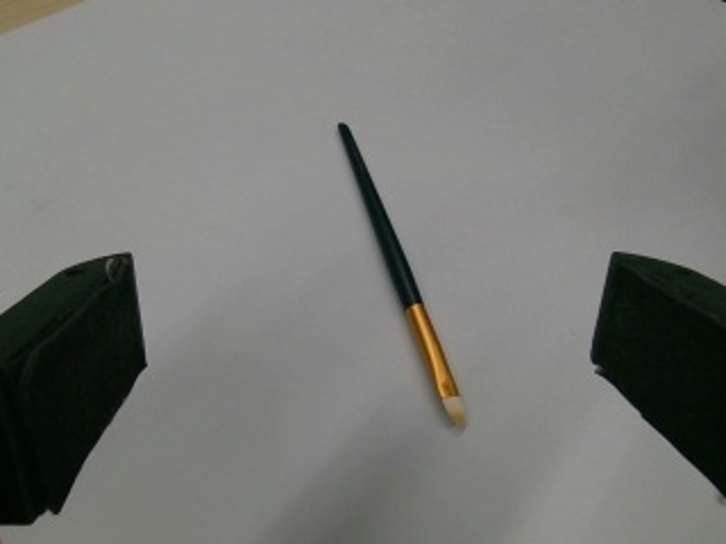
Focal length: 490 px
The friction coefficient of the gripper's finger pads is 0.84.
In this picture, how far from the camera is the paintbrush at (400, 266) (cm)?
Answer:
Approximately 19.2 cm.
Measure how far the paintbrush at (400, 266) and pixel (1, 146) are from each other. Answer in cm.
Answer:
Approximately 19.7 cm.
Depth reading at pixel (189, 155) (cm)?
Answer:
Approximately 22.8 cm.
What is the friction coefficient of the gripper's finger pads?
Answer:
0.84
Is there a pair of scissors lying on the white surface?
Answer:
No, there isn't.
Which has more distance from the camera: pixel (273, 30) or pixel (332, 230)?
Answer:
Pixel (273, 30).
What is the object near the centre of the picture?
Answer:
A paintbrush
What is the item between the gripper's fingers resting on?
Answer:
The paintbrush is resting on a plain white surface.
